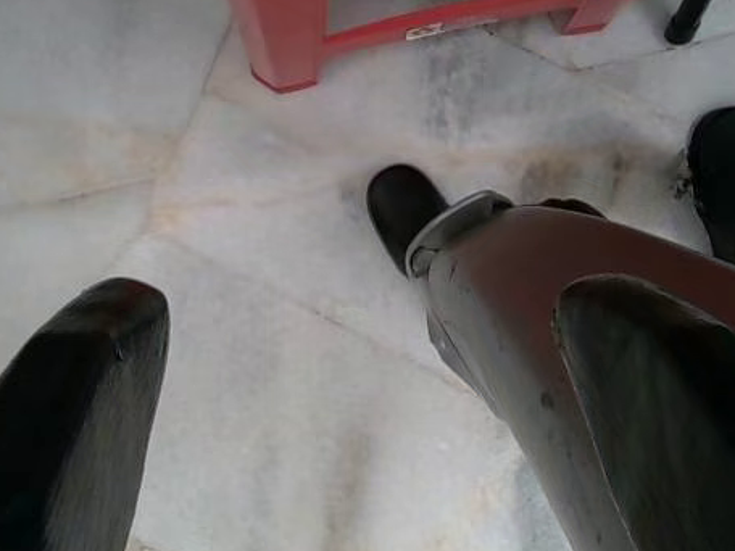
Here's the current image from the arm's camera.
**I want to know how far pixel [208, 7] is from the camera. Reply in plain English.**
The range from the camera to pixel [208, 7] is 23 inches.

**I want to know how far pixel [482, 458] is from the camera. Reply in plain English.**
The range from the camera to pixel [482, 458] is 26 inches.

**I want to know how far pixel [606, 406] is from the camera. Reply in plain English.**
The range from the camera to pixel [606, 406] is 4 inches.

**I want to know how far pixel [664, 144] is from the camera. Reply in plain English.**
The range from the camera to pixel [664, 144] is 25 inches.

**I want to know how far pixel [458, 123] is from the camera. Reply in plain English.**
The range from the camera to pixel [458, 123] is 24 inches.

